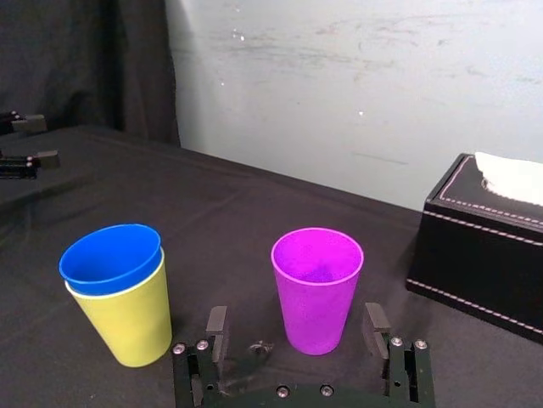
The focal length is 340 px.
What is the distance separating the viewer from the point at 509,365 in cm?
24.2

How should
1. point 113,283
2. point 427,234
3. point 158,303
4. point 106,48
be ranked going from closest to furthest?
1. point 113,283
2. point 158,303
3. point 427,234
4. point 106,48

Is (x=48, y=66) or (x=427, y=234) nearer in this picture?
(x=427, y=234)

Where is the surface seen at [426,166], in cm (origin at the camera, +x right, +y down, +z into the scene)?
(29.7, -8.5, 65.1)

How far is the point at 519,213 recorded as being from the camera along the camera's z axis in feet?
0.793

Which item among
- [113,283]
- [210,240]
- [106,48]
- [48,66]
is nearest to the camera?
[113,283]

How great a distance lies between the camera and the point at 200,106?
3.205ft

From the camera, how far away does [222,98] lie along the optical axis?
90.8 centimetres

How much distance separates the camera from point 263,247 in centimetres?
37.5

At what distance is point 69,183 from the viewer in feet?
1.762

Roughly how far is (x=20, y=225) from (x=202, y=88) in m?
0.638

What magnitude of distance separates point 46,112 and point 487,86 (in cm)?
89.7

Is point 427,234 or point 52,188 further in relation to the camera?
point 52,188

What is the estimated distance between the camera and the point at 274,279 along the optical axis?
33.0cm

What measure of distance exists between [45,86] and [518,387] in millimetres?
932

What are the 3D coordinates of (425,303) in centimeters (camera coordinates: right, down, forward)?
(13.4, 8.3, 29.6)

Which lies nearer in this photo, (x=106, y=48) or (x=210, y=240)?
(x=210, y=240)

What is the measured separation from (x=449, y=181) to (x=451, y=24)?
39.0cm

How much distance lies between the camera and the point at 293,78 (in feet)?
2.460

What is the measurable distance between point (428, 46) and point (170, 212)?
0.505 metres

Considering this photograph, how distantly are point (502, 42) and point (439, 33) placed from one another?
0.094 meters

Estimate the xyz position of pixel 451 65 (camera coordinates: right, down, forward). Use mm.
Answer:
(297, -242, 556)

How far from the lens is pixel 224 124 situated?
0.945 metres
